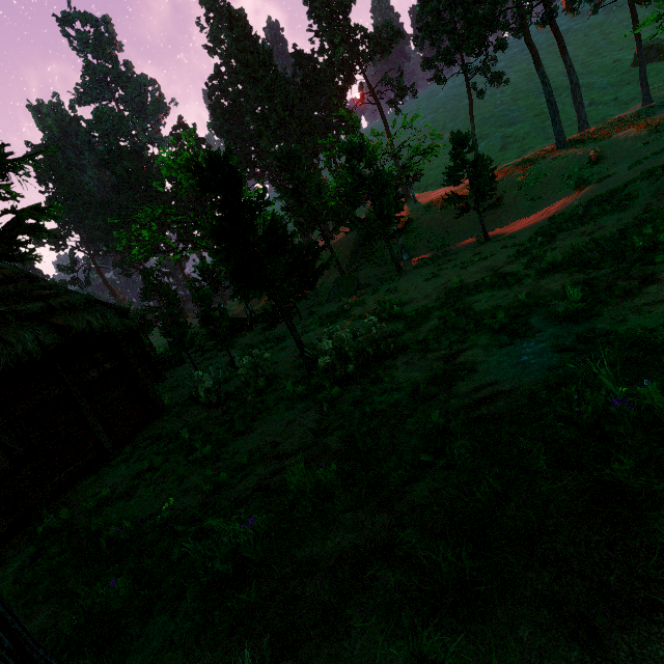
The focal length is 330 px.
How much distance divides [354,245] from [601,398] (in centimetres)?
3640

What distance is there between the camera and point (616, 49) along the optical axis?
59781mm

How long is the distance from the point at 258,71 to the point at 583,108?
39.1m

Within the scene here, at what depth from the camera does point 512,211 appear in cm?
2411

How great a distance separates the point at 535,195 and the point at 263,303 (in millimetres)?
29736

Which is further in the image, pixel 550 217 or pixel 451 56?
pixel 451 56

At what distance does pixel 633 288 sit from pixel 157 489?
29.7 feet

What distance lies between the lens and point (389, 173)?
69.8ft

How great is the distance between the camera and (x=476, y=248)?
18.2 meters

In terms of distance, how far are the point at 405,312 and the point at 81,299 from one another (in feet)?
32.3

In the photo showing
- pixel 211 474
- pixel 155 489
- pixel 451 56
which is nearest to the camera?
pixel 211 474

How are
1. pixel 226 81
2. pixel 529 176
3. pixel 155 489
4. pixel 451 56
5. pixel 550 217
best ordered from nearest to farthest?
pixel 155 489 < pixel 550 217 < pixel 529 176 < pixel 451 56 < pixel 226 81

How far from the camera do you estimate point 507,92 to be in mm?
63875

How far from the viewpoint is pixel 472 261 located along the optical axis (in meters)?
14.9

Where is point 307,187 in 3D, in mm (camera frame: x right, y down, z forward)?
(-2273, -13494, 30953)

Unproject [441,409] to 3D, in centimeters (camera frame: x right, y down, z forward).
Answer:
(141, 99, 427)

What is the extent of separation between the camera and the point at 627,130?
22219 mm

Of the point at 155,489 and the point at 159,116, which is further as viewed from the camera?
the point at 159,116

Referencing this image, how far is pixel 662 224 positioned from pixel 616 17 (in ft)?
330

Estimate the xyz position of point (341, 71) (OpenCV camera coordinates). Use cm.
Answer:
(122, -3232, 4112)

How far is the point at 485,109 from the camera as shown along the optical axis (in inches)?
2468

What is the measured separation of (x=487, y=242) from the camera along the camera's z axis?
18.9 m

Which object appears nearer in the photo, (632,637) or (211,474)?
(632,637)
